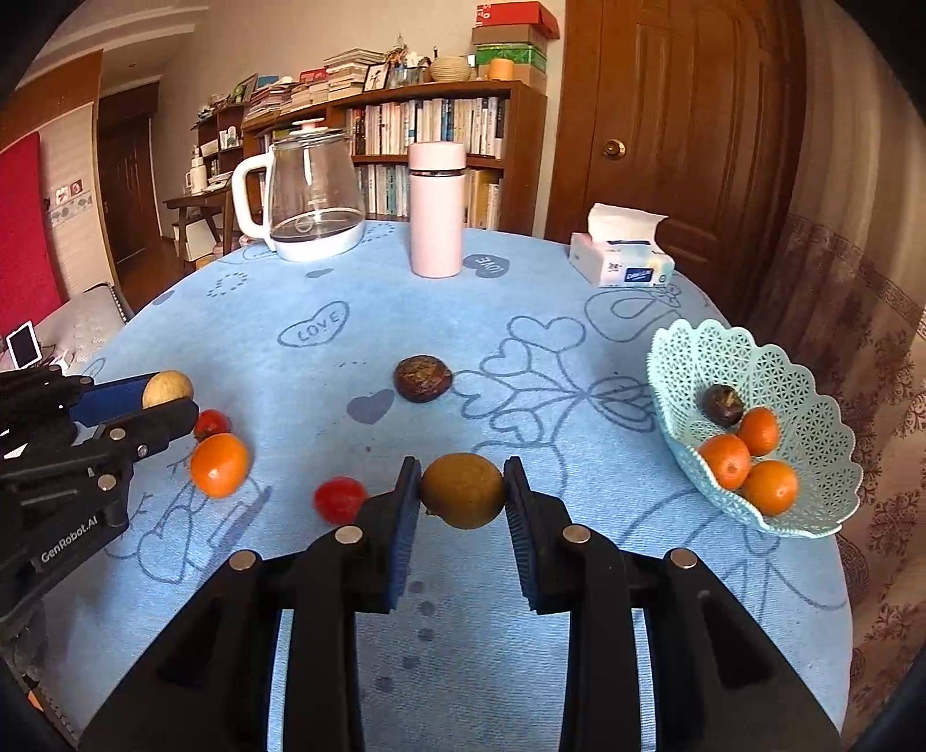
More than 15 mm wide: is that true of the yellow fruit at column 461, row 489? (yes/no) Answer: Yes
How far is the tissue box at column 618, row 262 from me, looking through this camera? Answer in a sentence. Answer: I'd say 398 mm.
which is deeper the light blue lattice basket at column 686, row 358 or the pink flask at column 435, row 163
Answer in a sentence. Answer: The pink flask is further away.
